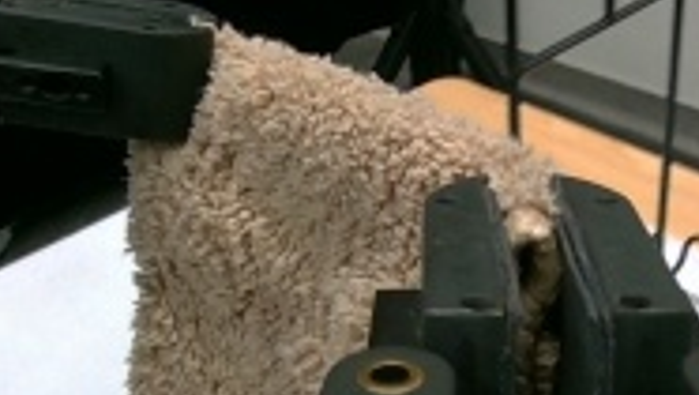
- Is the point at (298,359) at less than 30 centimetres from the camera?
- yes
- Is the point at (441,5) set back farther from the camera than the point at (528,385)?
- yes
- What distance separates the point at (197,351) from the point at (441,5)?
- 149.7 centimetres
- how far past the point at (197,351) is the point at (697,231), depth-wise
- 32.8 centimetres
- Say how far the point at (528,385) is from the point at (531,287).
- 1.1 centimetres
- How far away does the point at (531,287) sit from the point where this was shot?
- 9.4 centimetres
